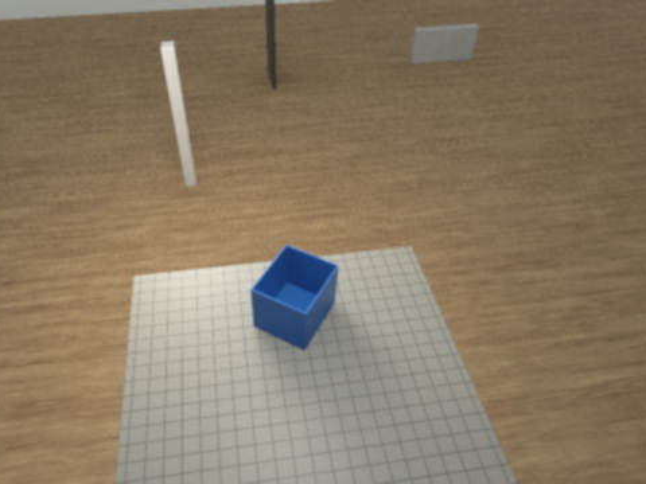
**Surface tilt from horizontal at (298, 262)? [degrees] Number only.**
90

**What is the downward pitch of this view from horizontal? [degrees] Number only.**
45

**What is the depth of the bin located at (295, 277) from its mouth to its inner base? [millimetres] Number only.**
136

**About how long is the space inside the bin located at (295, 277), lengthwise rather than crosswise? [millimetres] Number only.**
154

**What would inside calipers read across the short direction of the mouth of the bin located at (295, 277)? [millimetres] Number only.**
132

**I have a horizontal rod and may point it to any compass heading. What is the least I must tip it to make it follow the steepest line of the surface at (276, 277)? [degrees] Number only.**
90

